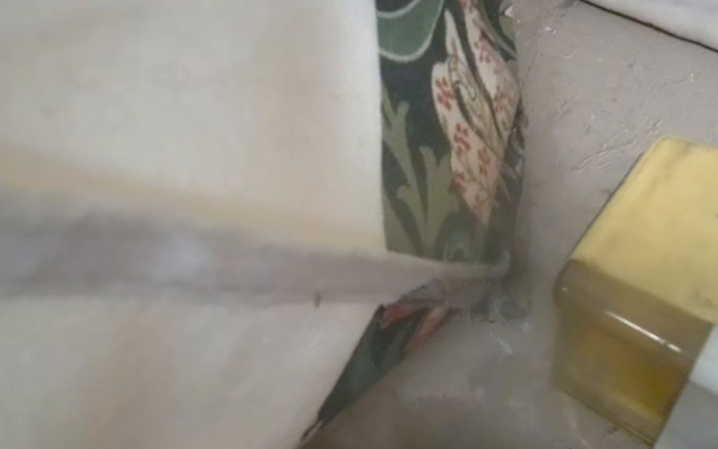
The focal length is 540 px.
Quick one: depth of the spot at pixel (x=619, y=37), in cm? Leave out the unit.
23.7

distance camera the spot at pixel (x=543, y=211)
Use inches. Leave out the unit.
7.4

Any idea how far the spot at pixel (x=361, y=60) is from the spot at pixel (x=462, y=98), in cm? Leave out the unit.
3.0

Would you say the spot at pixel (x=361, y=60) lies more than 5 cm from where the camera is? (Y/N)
Y

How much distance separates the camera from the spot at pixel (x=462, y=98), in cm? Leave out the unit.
11.8

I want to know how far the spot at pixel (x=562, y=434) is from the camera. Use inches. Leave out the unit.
5.6

